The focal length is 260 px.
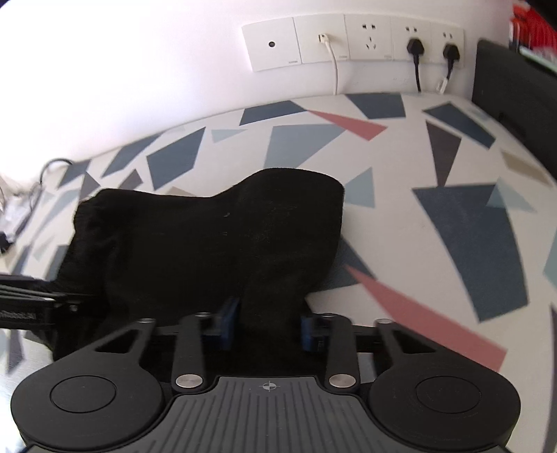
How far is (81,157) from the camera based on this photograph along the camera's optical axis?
0.47 meters

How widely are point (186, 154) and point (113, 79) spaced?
9.88 inches

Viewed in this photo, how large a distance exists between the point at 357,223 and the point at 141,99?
0.44 metres

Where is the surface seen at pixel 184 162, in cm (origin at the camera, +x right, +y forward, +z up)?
(-10.9, 33.0, 10.8)

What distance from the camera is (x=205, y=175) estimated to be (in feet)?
0.97

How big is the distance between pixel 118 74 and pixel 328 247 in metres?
0.49

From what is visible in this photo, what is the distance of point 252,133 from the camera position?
340mm

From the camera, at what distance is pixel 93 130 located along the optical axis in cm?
43.3

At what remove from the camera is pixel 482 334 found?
0.12 meters

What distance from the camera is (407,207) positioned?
7.79 inches

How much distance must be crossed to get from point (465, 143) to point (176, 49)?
459mm

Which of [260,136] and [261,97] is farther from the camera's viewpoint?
[261,97]

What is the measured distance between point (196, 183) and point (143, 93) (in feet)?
0.90

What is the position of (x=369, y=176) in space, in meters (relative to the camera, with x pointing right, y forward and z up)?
(0.099, 0.233, 0.064)

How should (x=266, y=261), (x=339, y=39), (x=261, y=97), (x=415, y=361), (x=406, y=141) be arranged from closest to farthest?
(x=415, y=361) < (x=266, y=261) < (x=406, y=141) < (x=339, y=39) < (x=261, y=97)

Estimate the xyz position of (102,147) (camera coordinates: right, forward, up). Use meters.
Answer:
(-0.355, 0.463, 0.206)

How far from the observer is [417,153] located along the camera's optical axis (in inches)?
9.55

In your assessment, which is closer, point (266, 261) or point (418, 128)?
point (266, 261)

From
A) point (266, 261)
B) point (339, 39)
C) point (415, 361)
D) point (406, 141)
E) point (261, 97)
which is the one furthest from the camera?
point (261, 97)

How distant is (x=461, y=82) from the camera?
1.071ft

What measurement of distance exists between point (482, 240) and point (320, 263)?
15.1cm

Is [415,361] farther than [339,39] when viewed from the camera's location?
No

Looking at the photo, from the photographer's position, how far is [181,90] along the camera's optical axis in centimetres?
39.2
